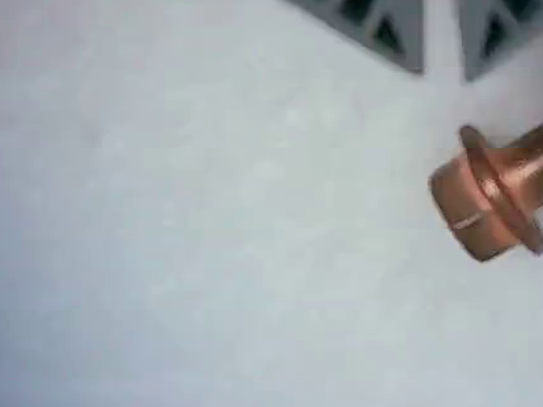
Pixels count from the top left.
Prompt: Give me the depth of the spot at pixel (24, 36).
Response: Roughly 21.3 centimeters.

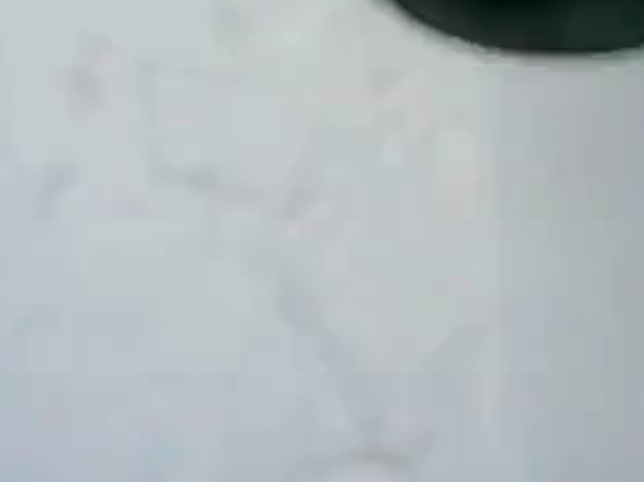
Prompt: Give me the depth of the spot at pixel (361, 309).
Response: Roughly 23.1 centimeters.

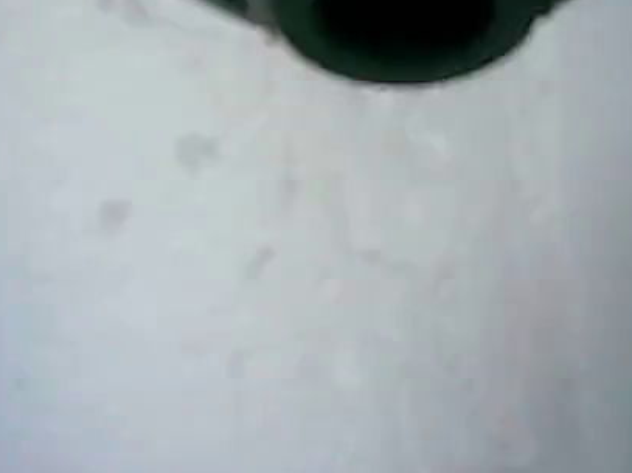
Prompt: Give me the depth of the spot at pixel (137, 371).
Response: Roughly 22.0 centimeters.

